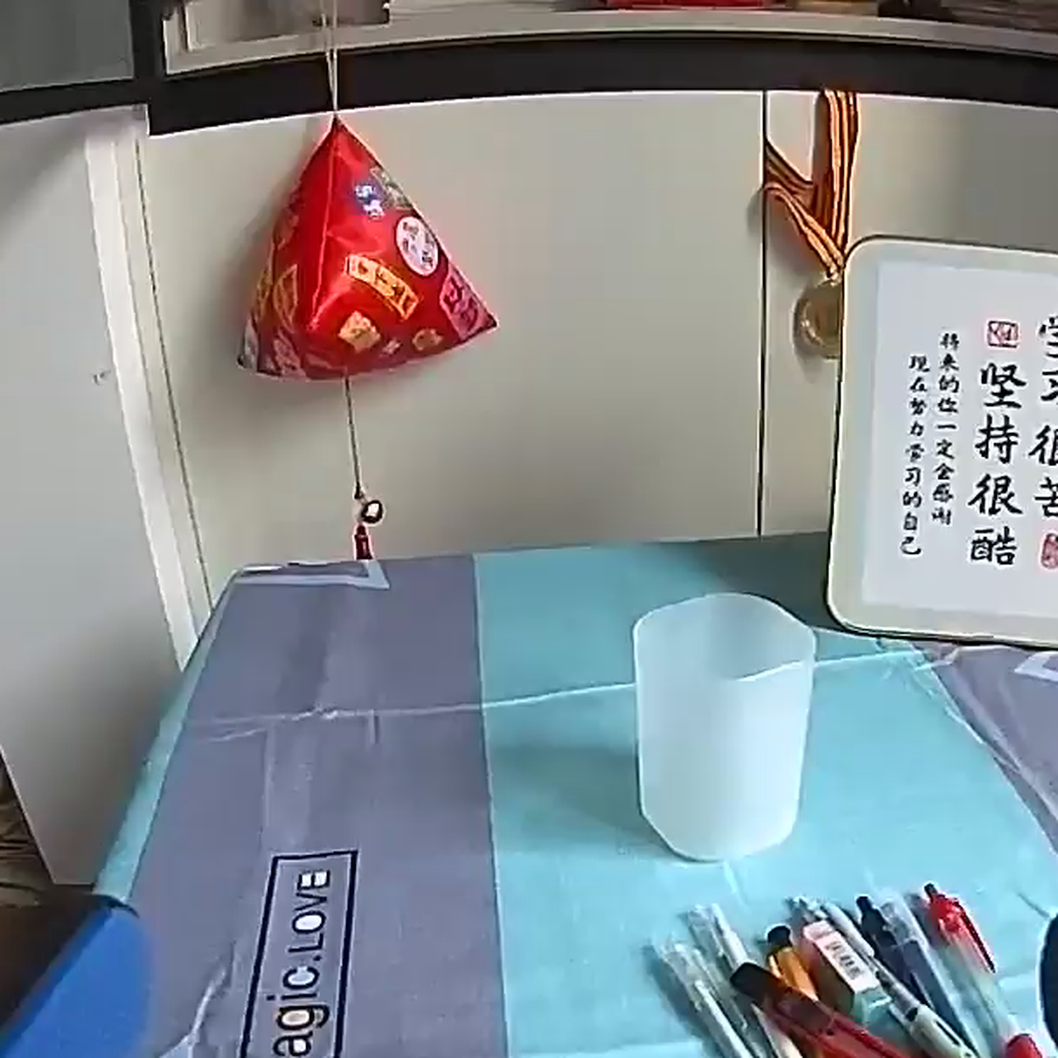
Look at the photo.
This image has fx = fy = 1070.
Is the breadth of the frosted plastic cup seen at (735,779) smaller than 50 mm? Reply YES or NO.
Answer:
NO
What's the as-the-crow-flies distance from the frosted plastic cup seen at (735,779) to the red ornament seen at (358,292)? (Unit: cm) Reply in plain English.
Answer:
Taking depth into account, the frosted plastic cup seen at (735,779) and the red ornament seen at (358,292) are 46.1 cm apart.
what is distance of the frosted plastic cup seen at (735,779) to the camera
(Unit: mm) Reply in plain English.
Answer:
The estimated depth of the frosted plastic cup seen at (735,779) from the camera is 442 mm.
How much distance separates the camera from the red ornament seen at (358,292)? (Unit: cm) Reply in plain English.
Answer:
The z-distance from the camera to the red ornament seen at (358,292) is 71.5 cm.
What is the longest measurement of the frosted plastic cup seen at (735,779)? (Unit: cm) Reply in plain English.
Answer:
The span of the frosted plastic cup seen at (735,779) along its longest direction is 11.8 cm.
